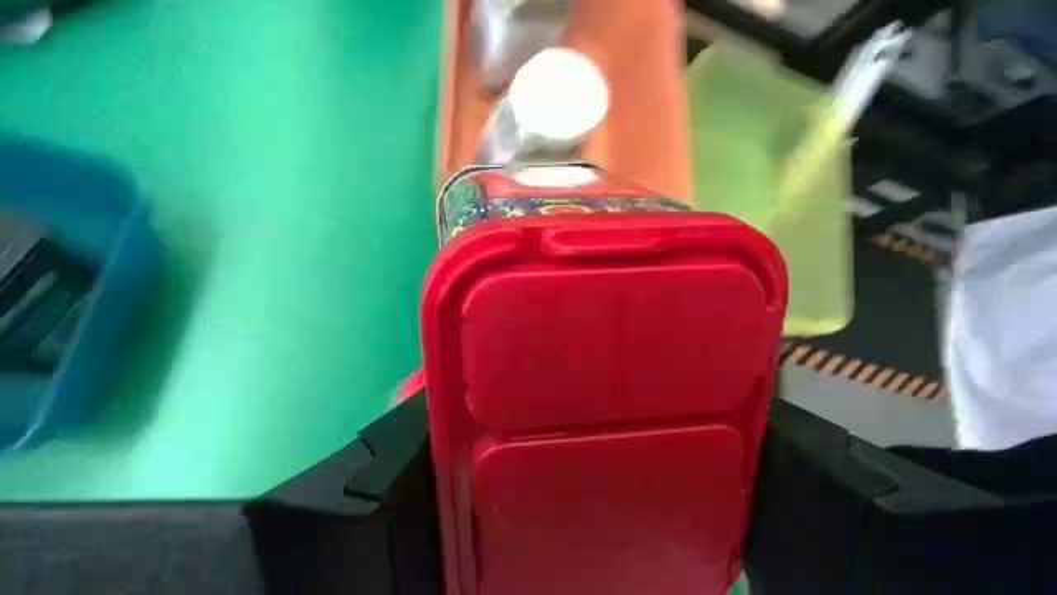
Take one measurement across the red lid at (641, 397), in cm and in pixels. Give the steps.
Actual size ≈ 4.8 cm
Edge pixels: (423, 379), (769, 409)
Apparent size = √((769 - 423)² + (409 - 379)²) = 347 px
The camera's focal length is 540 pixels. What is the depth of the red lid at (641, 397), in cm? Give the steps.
Distance from the camera = focal length × actual size / apparent size = 540 × 4.8 / 347 = 7.5 cm
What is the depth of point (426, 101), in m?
0.364
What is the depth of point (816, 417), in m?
0.080
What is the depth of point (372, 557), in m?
0.056
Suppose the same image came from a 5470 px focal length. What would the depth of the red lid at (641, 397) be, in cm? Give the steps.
Distance from the camera = focal length × actual size / apparent size = 5470 × 4.8 / 347 = 75.7 cm
